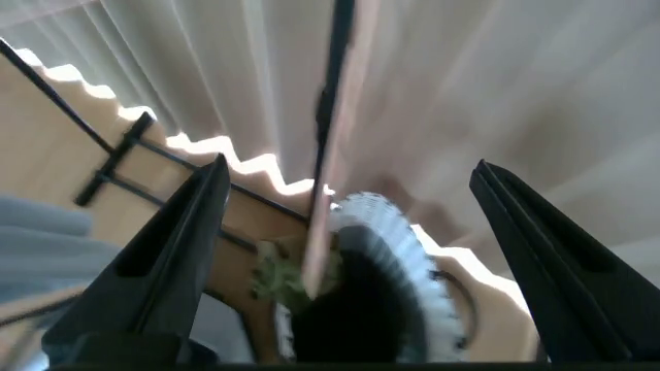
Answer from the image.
Which one is deeper in the image, pixel [109, 114] or pixel [285, 278]?
pixel [109, 114]

What is the depth value of pixel [536, 95] in cm?
approximately 50.2 cm

Distance from pixel [536, 95] to pixel [109, 114] in cm?
approximately 125.0 cm

Please tell me the depth of pixel [388, 111] as seen from the camera. Report lengths in cm.
approximately 66.1 cm

How far is pixel [515, 138] beyond pixel [541, 76] as seen from the camera in cm?
approximately 13.7 cm

